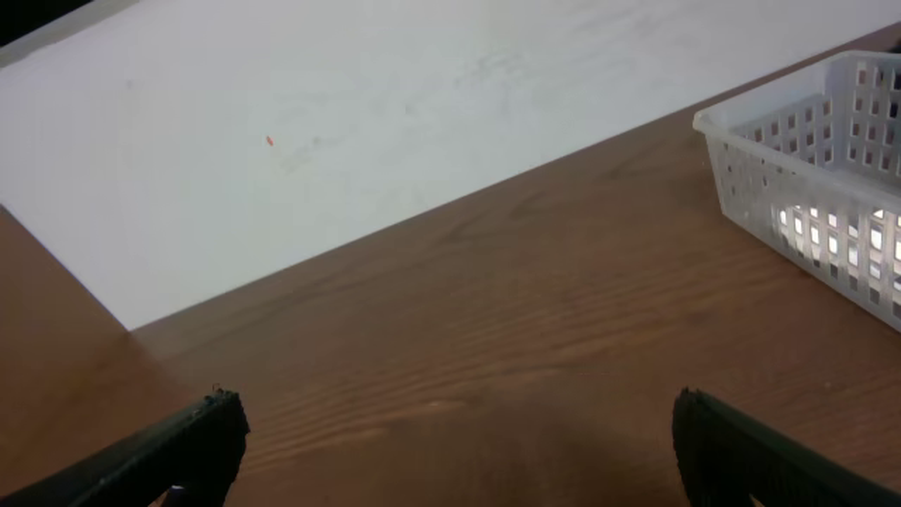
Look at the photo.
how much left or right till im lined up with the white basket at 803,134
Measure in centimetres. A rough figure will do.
28 centimetres right
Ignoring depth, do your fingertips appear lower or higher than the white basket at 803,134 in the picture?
lower
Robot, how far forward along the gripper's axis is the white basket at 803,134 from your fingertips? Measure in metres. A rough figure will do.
0.29 metres
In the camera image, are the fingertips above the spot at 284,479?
yes
